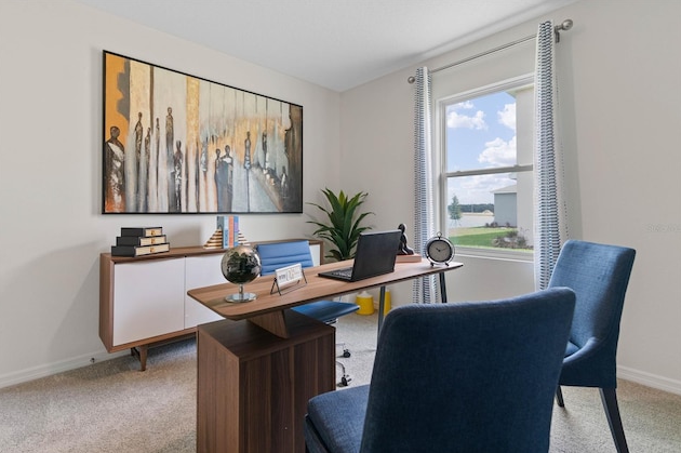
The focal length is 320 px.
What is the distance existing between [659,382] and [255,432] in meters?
2.55

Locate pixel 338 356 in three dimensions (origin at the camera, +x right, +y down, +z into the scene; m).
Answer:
(-0.01, 1.03, 2.51)

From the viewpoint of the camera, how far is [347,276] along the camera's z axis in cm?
170

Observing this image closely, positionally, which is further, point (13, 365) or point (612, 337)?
point (13, 365)

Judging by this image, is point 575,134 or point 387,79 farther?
point 387,79

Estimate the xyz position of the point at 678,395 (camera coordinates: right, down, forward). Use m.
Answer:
(2.10, 1.05, 1.98)

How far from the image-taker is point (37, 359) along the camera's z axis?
219cm

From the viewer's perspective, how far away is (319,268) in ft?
6.58

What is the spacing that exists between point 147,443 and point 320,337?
106 cm

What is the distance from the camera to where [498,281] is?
2809 mm

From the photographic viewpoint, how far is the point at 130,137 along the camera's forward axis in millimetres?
2509

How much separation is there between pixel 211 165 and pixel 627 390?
358 centimetres

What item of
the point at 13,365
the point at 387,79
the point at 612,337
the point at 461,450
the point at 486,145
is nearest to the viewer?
the point at 461,450

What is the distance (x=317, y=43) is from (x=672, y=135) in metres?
2.74

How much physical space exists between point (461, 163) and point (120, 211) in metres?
3.03

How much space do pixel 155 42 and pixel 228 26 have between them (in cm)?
63

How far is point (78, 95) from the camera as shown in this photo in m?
2.32

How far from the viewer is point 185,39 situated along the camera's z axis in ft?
9.29

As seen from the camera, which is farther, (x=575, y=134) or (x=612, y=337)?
(x=575, y=134)

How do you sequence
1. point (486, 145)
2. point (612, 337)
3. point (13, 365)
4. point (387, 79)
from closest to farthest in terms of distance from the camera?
point (612, 337) < point (13, 365) < point (486, 145) < point (387, 79)

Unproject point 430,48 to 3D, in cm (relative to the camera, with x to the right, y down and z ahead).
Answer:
(87, -173, 309)

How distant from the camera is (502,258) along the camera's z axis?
2.82 m

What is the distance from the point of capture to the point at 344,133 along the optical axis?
13.6 ft
